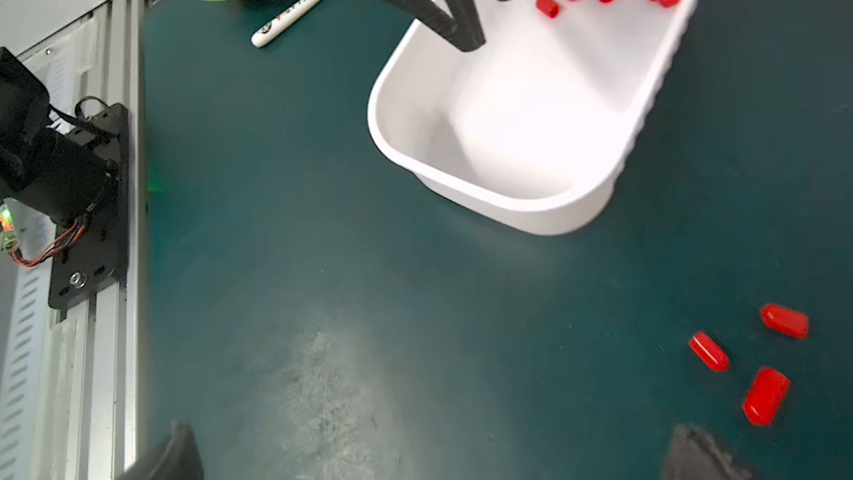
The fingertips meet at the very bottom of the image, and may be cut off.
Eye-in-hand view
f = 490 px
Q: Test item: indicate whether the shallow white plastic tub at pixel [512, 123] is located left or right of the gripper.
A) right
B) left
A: A
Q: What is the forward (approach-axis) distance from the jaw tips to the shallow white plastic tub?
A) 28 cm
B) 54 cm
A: A
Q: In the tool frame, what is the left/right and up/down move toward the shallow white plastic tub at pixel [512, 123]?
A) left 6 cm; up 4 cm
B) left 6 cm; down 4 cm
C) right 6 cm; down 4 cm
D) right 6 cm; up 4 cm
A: C
